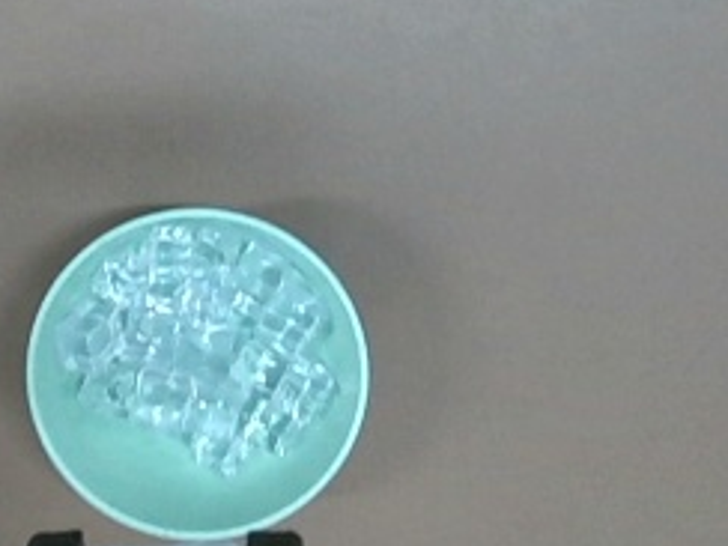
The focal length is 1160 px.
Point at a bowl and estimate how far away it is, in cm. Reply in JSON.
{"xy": [61, 416], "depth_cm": 47.1}
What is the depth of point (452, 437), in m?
0.51
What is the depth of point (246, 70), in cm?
49.0
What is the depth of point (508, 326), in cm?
50.4
